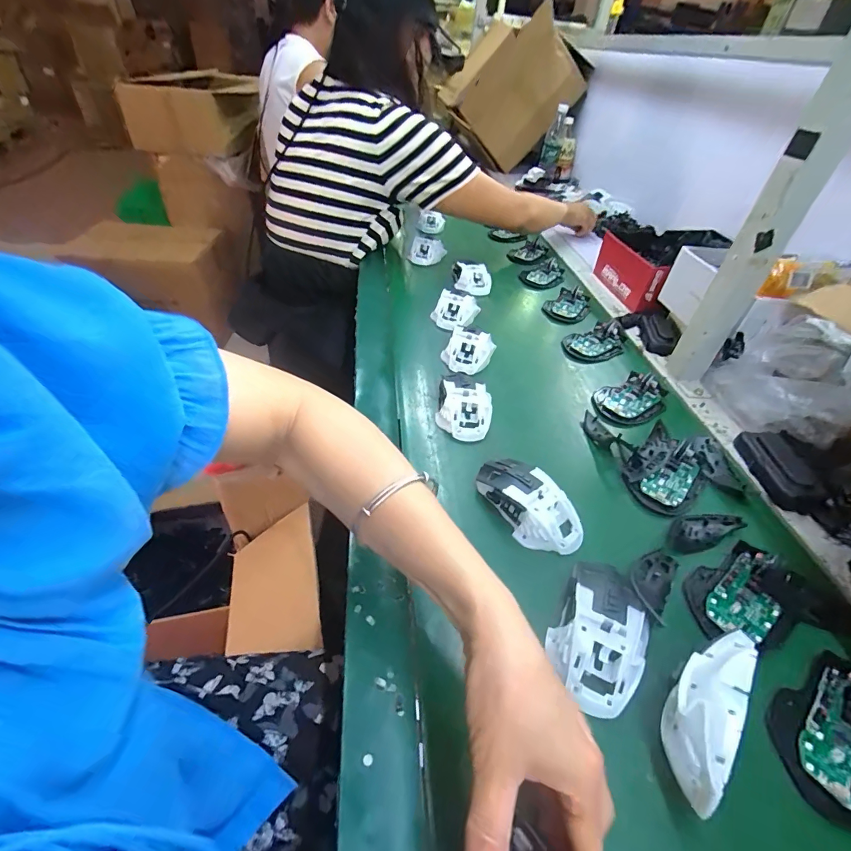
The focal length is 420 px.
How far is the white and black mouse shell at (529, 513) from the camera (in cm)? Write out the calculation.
Endpoints: (494, 460), (569, 555)
True size: about 11.8 cm
Size in pixels = sqrt((569 - 494)^2 + (555 - 460)^2) = 121 px
Distance = focal length * true size / size in pixels = 420 * 11.8 / 121 = 41.0 cm
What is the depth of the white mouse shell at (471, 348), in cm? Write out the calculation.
Endpoints: (478, 329), (459, 373)
True size: about 6.9 cm
Size in pixels = sqrt((478 - 459)^2 + (373 - 329)^2) = 48 px
Distance = focal length * true size / size in pixels = 420 * 6.9 / 48 = 60.4 cm
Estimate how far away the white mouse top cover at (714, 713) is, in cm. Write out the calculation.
Endpoints: (740, 630), (695, 813)
True size: about 12.3 cm
Size in pixels = sqrt((740 - 695)^2 + (813 - 630)^2) = 188 px
Distance = focal length * true size / size in pixels = 420 * 12.3 / 188 = 27.5 cm
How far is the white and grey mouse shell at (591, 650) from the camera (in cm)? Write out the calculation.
Endpoints: (596, 563), (597, 719)
True size: about 12.0 cm
Size in pixels = sqrt((597 - 596)^2 + (719 - 563)^2) = 156 px
Distance = focal length * true size / size in pixels = 420 * 12.0 / 156 = 32.3 cm
